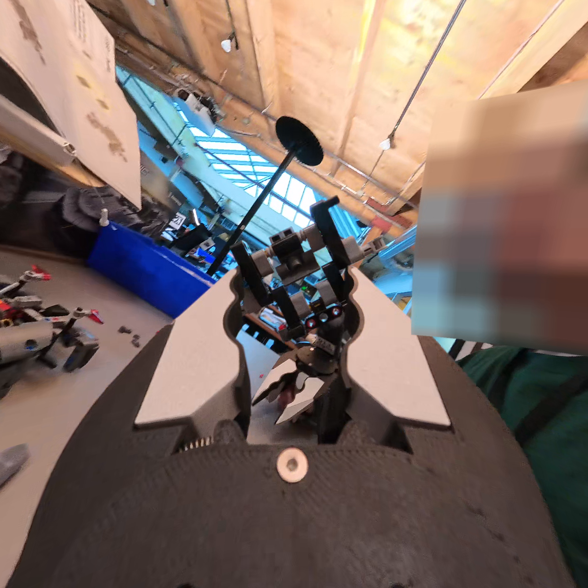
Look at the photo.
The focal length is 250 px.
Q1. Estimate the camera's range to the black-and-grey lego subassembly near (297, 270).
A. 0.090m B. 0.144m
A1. B

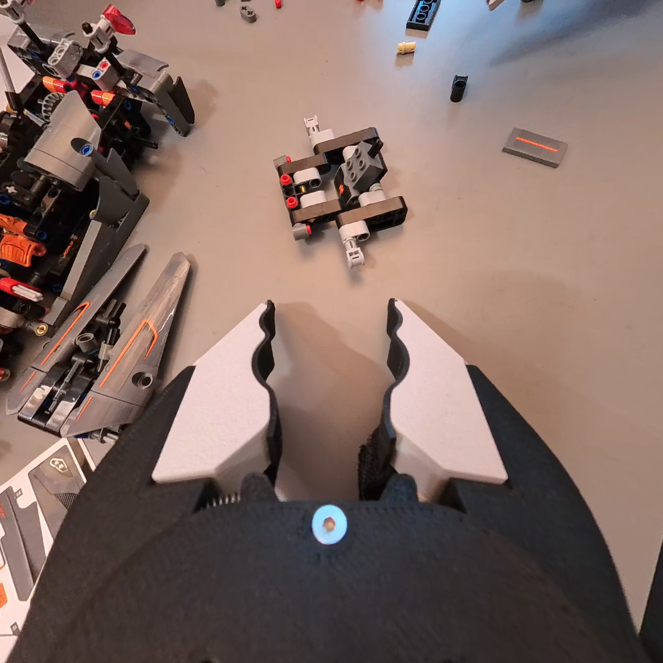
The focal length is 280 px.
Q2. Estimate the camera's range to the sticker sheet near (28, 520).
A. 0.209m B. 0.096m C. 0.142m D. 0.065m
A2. C

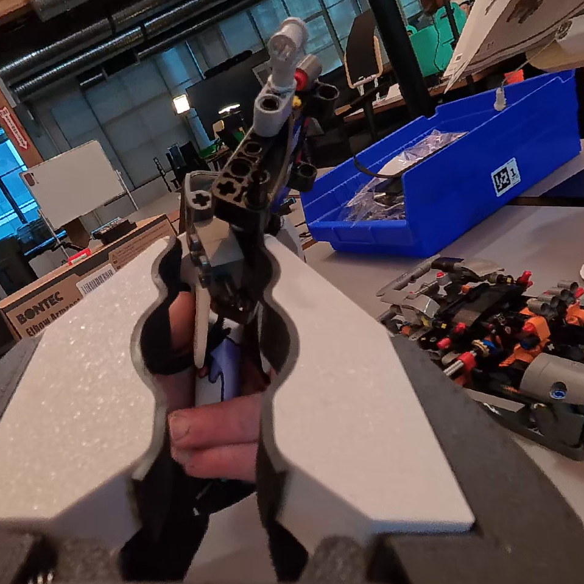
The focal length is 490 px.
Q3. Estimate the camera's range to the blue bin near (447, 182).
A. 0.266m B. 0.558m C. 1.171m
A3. B

